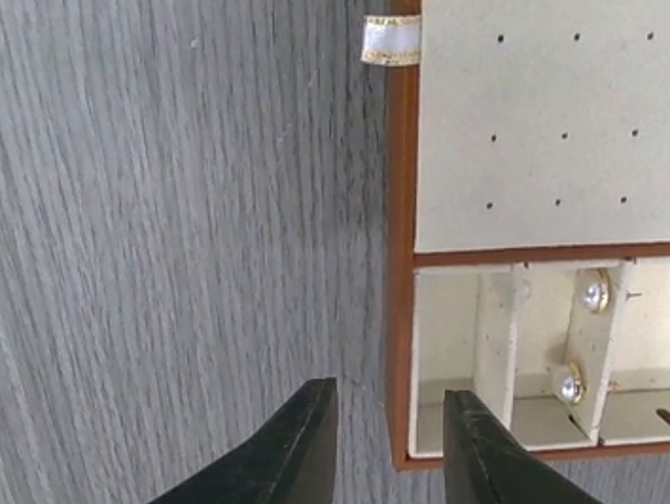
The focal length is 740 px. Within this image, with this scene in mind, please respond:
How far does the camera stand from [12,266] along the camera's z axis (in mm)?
181

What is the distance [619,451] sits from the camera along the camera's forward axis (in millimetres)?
182

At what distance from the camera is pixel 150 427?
204 millimetres

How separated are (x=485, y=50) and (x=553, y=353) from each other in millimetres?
92

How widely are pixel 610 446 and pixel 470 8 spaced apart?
115 millimetres

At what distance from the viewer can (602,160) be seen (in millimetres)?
148

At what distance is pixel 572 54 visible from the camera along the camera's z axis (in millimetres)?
138

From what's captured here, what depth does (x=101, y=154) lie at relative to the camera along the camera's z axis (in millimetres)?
169

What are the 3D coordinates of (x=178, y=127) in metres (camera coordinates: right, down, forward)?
(-0.034, -0.027, 0.167)

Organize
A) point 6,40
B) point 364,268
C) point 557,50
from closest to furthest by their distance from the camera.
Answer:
point 557,50 → point 6,40 → point 364,268

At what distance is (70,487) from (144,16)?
0.436 feet

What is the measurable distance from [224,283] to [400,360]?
0.048 metres

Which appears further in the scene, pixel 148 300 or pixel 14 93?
pixel 148 300

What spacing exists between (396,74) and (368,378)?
0.288ft

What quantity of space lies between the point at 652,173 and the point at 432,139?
0.047 m

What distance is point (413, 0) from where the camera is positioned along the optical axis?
0.132m

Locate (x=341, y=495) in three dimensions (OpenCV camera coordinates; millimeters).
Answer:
(2, 73, 218)

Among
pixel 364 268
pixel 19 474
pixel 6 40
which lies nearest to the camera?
pixel 6 40

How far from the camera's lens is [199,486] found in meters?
0.091

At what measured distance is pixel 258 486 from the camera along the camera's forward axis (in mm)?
90

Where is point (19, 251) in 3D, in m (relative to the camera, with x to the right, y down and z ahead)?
(-0.073, 0.000, 0.179)

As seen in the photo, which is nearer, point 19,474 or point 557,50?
point 557,50

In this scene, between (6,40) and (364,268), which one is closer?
(6,40)
